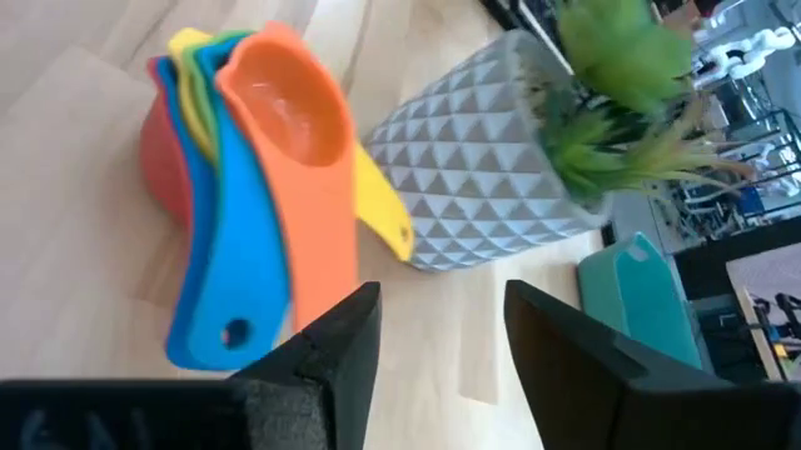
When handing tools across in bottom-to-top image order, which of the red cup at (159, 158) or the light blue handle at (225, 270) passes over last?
the red cup

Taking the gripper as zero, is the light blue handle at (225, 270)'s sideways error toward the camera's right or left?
left

